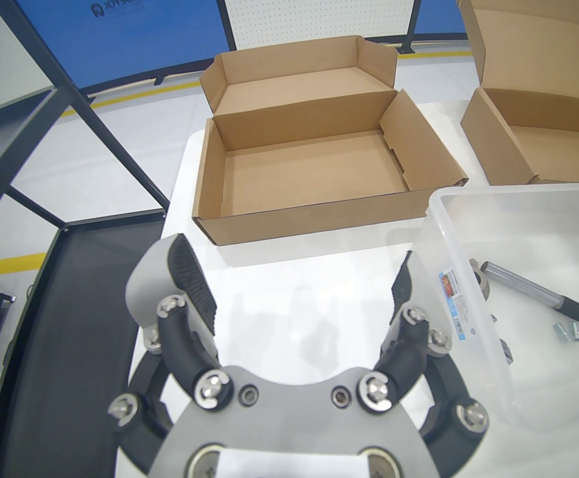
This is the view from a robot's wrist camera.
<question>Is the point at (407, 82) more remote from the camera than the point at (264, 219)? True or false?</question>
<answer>true</answer>
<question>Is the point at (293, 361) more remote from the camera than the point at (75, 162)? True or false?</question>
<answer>false</answer>
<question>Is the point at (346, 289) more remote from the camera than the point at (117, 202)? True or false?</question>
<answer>false</answer>
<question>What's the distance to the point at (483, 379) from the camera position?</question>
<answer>151 millimetres</answer>
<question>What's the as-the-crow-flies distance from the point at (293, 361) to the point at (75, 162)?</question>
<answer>1833 millimetres</answer>
